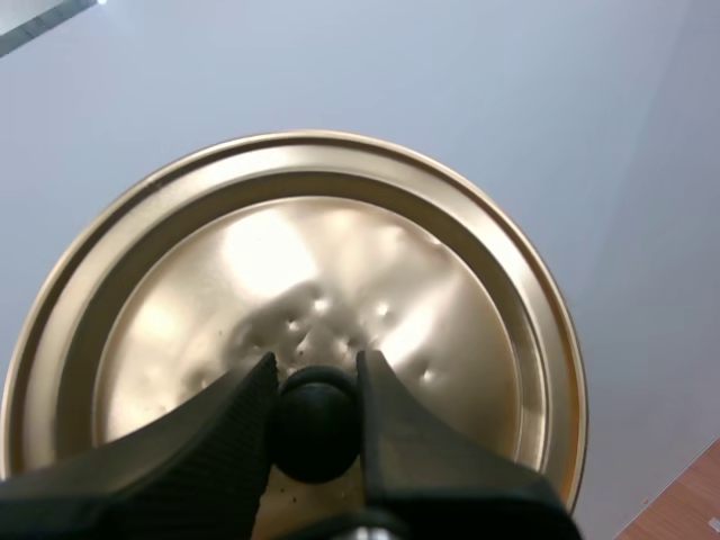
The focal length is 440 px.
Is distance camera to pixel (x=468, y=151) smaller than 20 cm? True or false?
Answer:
false
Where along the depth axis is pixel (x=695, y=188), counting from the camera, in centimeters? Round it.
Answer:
51
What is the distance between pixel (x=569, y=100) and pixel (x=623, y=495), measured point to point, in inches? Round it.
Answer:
20
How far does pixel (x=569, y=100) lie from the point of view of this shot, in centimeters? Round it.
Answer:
43
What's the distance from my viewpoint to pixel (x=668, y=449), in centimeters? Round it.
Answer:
58
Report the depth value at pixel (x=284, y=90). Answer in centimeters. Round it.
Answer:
34
